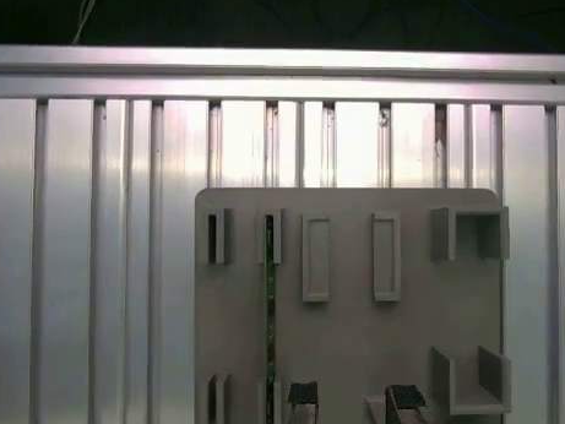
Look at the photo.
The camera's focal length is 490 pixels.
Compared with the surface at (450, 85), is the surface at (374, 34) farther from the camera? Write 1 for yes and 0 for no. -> 1
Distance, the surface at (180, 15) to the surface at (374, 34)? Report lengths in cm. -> 47.1
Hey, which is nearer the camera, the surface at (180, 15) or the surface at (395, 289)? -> surface at (395, 289)
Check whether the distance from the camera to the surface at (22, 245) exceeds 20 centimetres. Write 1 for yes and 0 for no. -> 1
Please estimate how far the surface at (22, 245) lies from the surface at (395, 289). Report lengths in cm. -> 25.5
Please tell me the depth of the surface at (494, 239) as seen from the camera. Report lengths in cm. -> 29.7
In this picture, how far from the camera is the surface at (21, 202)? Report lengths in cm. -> 34.7
